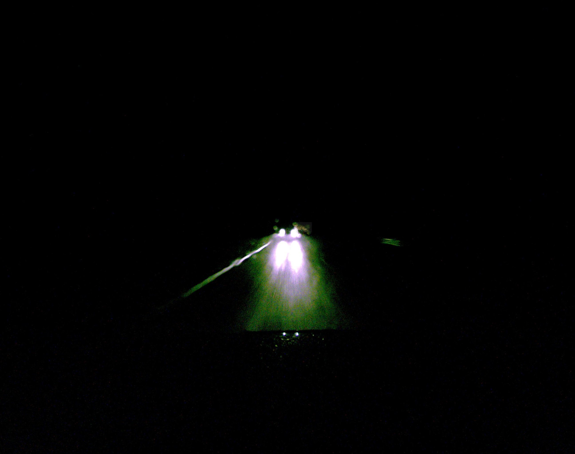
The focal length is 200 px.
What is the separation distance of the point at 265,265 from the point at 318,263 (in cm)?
244

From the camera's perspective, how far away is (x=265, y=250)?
14.8 metres

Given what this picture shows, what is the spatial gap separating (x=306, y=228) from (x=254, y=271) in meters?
57.9

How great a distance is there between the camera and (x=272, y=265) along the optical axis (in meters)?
8.96

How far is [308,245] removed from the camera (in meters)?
17.7

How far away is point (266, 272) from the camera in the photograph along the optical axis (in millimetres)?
7622

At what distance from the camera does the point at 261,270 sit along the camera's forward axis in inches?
314

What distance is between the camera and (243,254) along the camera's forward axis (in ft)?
37.8

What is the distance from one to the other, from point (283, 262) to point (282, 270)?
65.7 inches

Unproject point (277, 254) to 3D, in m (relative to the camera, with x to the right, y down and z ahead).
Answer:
(-0.65, 1.53, 12.23)

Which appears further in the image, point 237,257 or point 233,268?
point 237,257

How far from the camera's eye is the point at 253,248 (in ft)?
47.9

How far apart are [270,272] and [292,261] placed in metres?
2.30

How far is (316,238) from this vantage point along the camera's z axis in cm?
2541

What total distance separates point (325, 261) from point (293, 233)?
16687 mm

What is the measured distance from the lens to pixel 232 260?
9478mm

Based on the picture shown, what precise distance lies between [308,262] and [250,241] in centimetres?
992

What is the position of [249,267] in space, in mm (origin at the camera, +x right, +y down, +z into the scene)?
(-1703, 1625, 8711)

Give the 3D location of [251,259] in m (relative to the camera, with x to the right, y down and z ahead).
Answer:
(-1.98, 1.62, 10.79)
